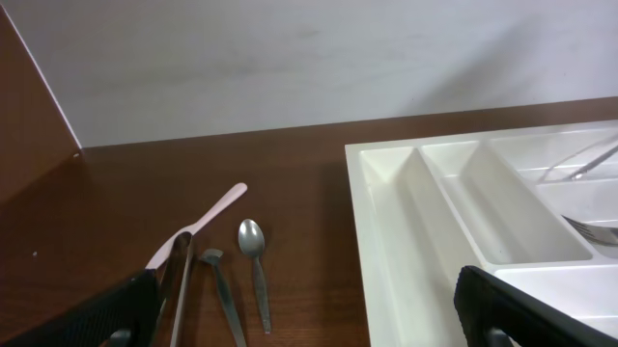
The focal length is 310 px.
the white tray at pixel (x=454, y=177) along-axis distance ahead of gripper	11.8 inches
the spoon at pixel (x=249, y=231) along-axis distance ahead of gripper	7.9 inches
the white tray lateral position vs fingertips	Right 7.5 inches
